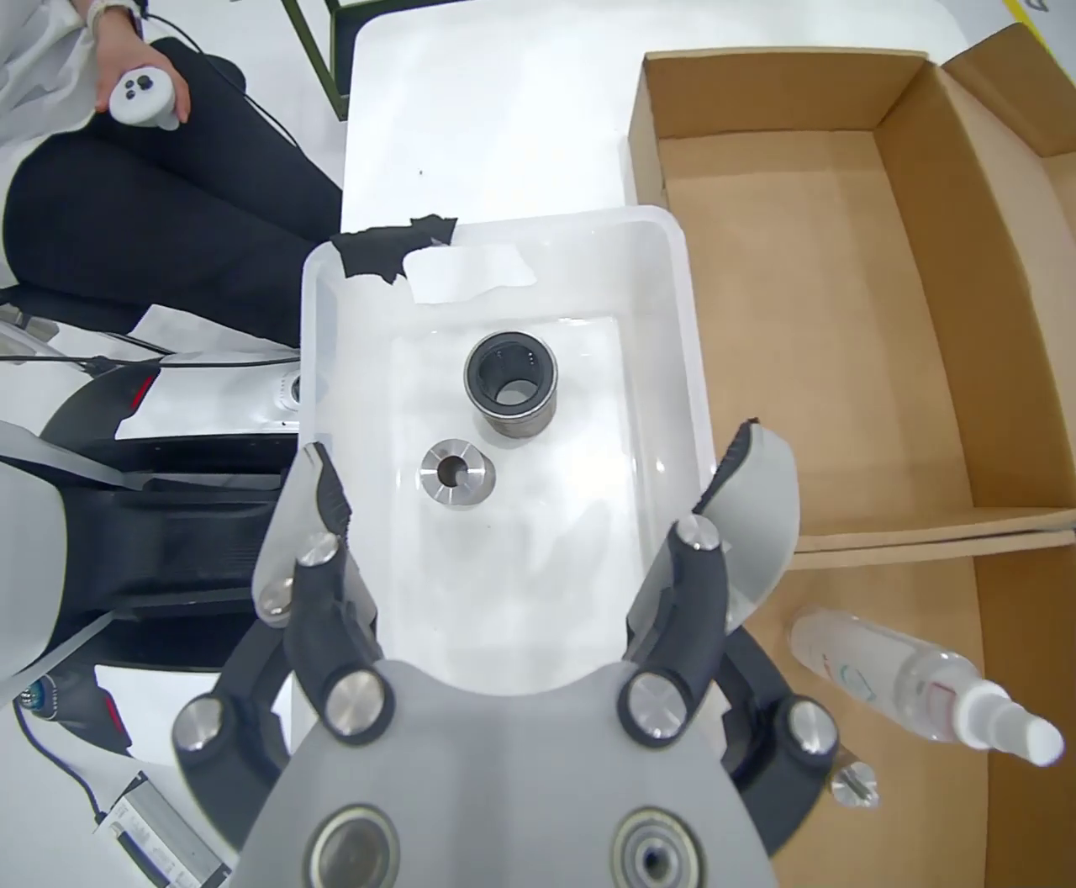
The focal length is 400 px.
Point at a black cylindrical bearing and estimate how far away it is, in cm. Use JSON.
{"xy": [509, 374], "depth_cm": 27.0}
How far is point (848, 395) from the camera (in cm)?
26.3
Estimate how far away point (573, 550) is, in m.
0.264
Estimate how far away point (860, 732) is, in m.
0.226
